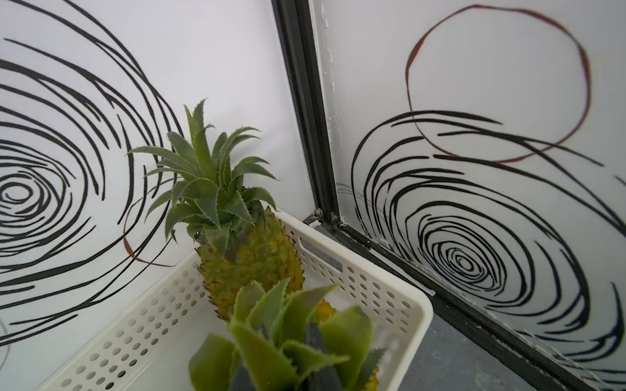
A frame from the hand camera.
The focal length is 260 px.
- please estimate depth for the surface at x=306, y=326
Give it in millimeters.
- ~90 mm
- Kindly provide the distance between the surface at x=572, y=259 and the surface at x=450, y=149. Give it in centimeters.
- ~12.1 cm
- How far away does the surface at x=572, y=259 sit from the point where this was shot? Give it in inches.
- ~9.4 in
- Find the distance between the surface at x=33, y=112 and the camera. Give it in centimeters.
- ~18.8 cm
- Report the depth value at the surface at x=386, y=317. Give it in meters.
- ~0.284 m
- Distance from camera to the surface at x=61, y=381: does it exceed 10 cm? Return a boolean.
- true
